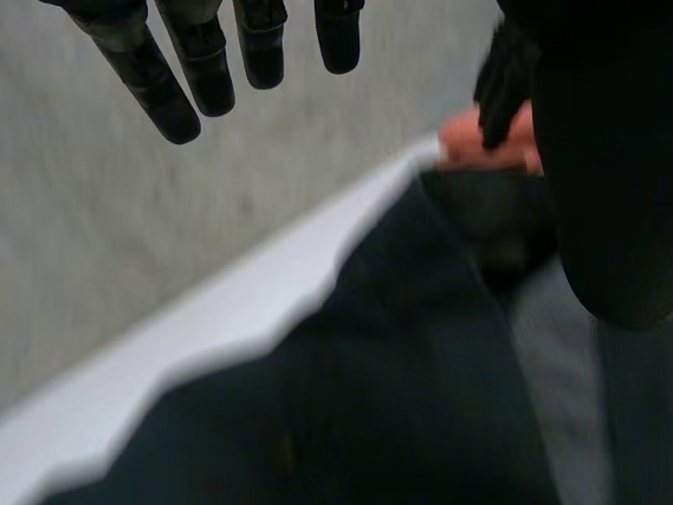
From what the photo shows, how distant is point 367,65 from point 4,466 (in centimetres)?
79.0

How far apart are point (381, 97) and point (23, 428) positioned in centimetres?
75.7

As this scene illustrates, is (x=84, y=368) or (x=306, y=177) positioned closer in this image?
(x=84, y=368)

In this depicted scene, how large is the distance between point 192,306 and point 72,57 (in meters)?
0.353

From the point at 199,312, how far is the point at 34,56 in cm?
37.0

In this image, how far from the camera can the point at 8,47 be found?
0.555 m

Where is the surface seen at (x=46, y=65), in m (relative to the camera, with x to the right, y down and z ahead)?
(-0.356, -0.230, 0.578)

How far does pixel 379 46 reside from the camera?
0.880 metres

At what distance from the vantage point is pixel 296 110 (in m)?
0.787

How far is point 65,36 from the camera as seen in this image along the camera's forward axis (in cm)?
58.5

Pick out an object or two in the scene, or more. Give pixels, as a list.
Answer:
- garment (387, 412)

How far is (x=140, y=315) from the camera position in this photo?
2.170 feet

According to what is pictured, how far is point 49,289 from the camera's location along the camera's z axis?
59.7 cm

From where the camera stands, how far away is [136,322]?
0.659 meters

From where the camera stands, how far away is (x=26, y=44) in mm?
564

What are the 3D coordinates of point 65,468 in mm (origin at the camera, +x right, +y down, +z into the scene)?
(-233, 187, 406)

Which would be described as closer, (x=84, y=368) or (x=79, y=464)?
(x=79, y=464)

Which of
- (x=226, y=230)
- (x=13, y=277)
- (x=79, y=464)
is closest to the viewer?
(x=79, y=464)
